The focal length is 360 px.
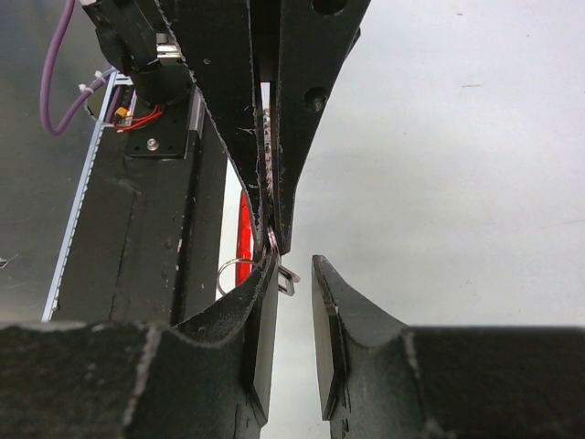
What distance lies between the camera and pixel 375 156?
1.385 ft

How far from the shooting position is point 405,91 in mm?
462

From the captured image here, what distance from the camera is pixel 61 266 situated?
0.367m

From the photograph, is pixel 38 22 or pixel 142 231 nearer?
pixel 142 231

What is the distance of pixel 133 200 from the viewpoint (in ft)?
1.302

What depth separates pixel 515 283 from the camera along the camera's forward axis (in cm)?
36.0

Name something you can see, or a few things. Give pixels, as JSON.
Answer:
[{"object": "red band", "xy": [243, 224]}]

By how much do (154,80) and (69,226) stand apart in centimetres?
18.8

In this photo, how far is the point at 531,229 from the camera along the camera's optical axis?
0.384m

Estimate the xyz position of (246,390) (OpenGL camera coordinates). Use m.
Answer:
(-0.009, -0.032, -0.067)

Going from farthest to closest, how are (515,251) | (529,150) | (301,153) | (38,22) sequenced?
(38,22) → (529,150) → (515,251) → (301,153)

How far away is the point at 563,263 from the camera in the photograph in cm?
36.8

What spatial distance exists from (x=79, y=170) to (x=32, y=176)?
5.4 centimetres

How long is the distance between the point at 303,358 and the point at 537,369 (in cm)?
32.3

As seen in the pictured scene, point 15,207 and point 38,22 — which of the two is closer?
point 15,207

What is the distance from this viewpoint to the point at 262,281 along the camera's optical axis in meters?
0.111

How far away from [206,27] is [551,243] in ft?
1.369

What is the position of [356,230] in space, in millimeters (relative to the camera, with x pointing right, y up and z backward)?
(64, -10, -384)
